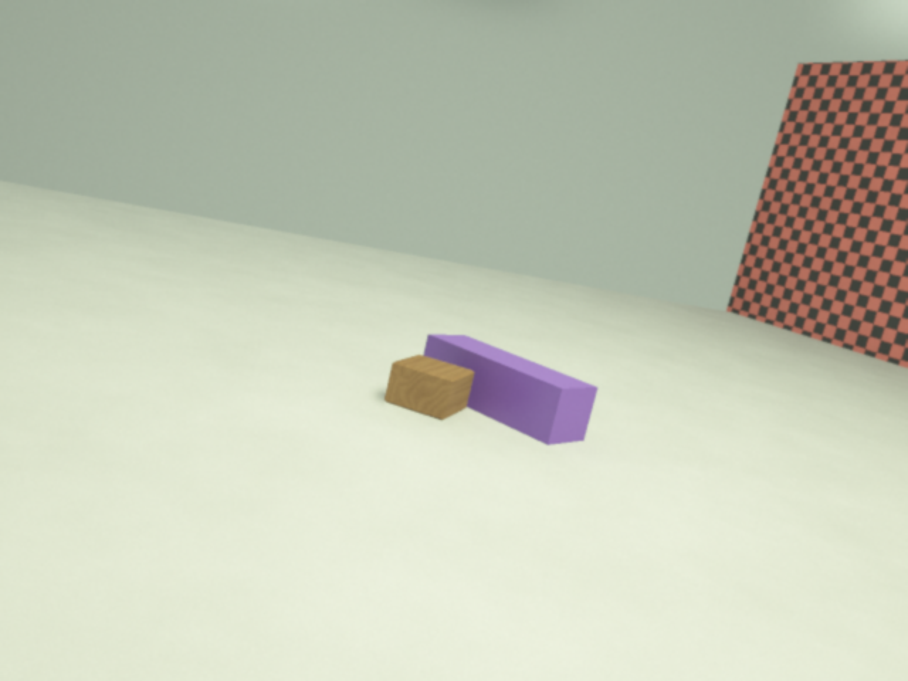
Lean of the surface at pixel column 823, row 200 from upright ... 0°
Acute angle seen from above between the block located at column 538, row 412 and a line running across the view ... 44°
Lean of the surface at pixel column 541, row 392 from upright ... 0°
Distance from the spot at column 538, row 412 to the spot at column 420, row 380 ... 5.6 centimetres
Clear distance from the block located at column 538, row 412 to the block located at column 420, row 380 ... 0.5 centimetres
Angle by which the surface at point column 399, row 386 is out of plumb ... 0°
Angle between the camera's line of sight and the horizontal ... 10°
